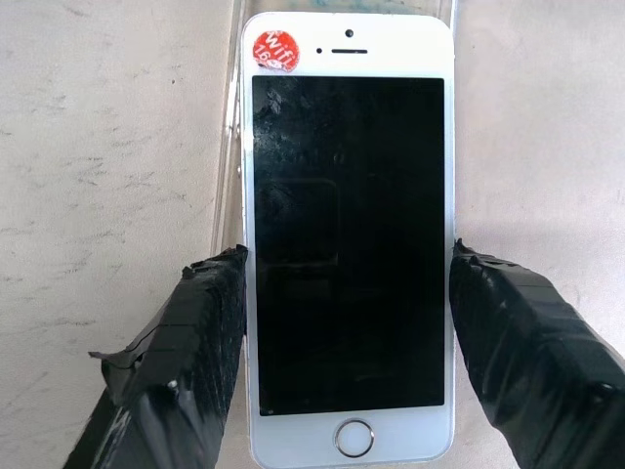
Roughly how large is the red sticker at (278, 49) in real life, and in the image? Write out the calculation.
Physical size ≈ 1.1 cm
Opposite edges: (253, 46), (299, 53)
Size in the image = √((299 − 253)² + (53 − 46)²) = 47 px
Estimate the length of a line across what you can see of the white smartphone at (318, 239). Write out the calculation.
Physical size ≈ 5.3 cm
Opposite edges: (244, 240), (454, 239)
Size in the image = √((454 − 244)² + (240 − 239)²) = 210 px
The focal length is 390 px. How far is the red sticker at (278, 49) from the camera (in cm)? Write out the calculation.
Depth = focal length × physical size ÷ size in the image = 390 × 1.1 ÷ 47 = 9.1 cm
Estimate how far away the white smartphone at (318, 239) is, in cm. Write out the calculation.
Depth = focal length × physical size ÷ size in the image = 390 × 5.3 ÷ 210 = 9.8 cm
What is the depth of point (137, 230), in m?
0.106
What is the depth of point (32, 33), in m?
0.100
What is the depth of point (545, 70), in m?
0.115
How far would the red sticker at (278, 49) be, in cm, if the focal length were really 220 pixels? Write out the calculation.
Depth = focal length × physical size ÷ size in the image = 220 × 1.1 ÷ 47 = 5.1 cm
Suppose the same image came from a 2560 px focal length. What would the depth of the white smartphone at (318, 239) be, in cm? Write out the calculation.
Depth = focal length × physical size ÷ size in the image = 2560 × 5.3 ÷ 210 = 64.6 cm
